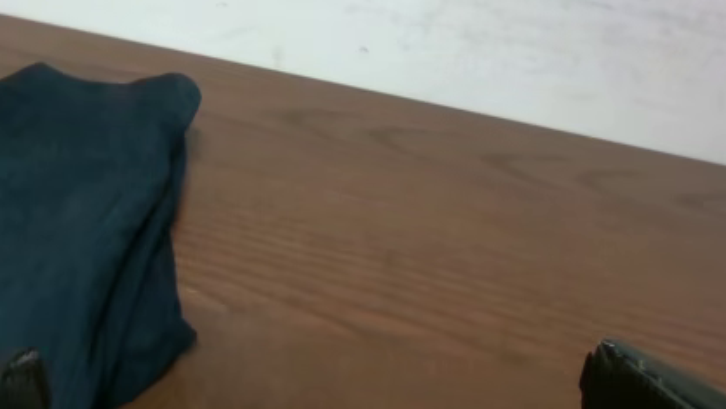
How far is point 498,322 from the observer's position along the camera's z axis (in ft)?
1.219

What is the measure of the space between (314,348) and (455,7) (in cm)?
39.1

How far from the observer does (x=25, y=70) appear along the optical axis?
417 millimetres

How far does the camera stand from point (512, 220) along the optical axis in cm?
47.4

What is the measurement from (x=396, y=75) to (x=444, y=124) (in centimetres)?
7.6

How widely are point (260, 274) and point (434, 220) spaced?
155mm

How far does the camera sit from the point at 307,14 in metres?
0.570

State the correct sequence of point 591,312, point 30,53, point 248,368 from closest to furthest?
1. point 248,368
2. point 591,312
3. point 30,53

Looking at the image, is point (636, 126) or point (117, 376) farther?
point (636, 126)

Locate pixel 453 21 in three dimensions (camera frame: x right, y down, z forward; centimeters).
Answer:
(9.1, -18.6, 57.4)

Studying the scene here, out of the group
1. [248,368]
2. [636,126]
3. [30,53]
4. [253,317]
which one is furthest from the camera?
[636,126]

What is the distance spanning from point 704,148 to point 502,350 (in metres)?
0.449

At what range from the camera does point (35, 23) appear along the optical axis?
56.9 cm

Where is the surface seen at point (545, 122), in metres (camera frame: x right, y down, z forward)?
(0.200, -0.091, 0.638)

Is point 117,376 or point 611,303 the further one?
point 611,303

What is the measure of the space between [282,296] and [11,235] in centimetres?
15.2

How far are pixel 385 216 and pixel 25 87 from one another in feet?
0.946

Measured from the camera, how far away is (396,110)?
0.591m

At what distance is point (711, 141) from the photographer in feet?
2.130

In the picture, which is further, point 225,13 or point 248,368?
point 225,13

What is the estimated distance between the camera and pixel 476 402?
316mm

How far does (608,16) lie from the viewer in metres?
0.570

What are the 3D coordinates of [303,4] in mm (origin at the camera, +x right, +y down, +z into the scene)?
(-61, -204, 563)
